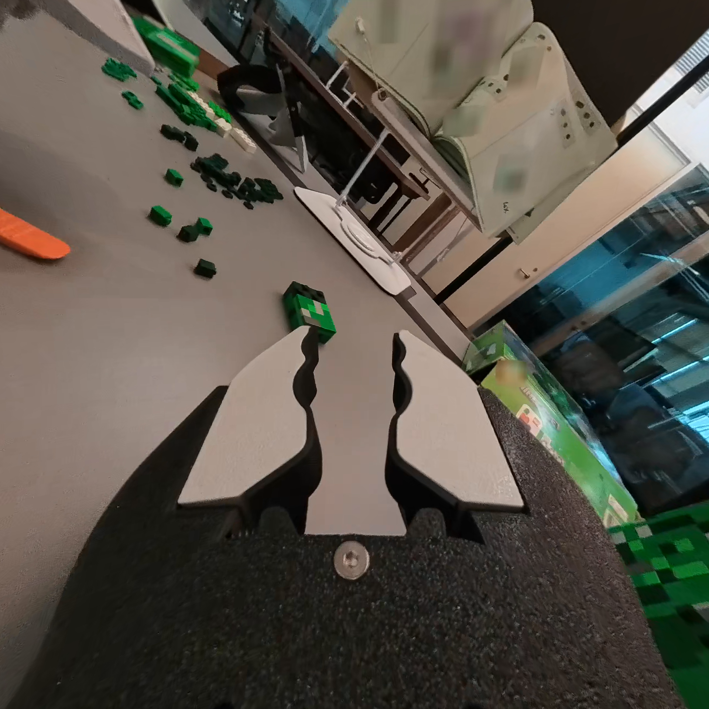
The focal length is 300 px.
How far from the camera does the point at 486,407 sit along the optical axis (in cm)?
8.5

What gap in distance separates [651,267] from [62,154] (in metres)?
4.389

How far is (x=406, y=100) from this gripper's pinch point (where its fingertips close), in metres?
0.396

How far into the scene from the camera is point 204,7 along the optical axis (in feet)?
7.247

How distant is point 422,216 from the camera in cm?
238.4

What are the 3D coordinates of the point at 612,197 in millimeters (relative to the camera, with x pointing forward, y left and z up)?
(2917, -2525, 1541)

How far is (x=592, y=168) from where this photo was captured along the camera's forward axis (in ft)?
1.366

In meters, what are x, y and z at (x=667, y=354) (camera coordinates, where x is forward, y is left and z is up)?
(4.504, -4.734, 0.003)

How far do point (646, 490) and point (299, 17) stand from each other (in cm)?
628.6

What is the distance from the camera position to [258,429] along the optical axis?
0.078m

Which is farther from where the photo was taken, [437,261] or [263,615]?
[437,261]

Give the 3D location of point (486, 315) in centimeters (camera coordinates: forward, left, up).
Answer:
(365.4, -161.7, 47.9)

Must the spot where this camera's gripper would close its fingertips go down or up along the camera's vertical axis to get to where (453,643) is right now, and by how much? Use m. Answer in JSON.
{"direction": "down", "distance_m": 0.050}

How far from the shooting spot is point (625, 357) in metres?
4.163

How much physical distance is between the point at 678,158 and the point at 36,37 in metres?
4.262

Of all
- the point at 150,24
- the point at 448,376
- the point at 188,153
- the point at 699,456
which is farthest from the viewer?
the point at 699,456

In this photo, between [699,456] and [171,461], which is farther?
[699,456]

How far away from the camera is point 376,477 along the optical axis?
20.2 cm

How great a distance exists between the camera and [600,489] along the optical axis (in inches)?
12.55

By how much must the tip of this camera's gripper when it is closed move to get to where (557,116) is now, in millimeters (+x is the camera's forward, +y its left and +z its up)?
(243, -263, 299)

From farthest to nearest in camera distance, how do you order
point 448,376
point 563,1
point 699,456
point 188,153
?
1. point 699,456
2. point 563,1
3. point 188,153
4. point 448,376

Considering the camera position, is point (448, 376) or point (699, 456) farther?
point (699, 456)

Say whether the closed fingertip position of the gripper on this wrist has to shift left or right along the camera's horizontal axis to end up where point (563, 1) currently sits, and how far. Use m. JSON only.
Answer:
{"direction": "right", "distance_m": 0.253}

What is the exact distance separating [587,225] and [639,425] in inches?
80.71

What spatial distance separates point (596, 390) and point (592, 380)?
0.332 ft

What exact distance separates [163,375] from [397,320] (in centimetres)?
30.9

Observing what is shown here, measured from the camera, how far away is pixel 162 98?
339mm
